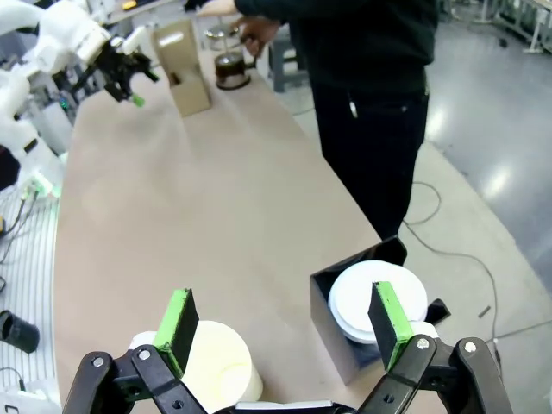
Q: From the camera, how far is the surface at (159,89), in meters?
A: It's 0.879 meters away.
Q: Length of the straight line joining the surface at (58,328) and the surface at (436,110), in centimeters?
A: Around 249.8 centimeters, point to point.
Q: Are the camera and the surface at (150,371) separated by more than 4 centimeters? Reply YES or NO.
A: YES.
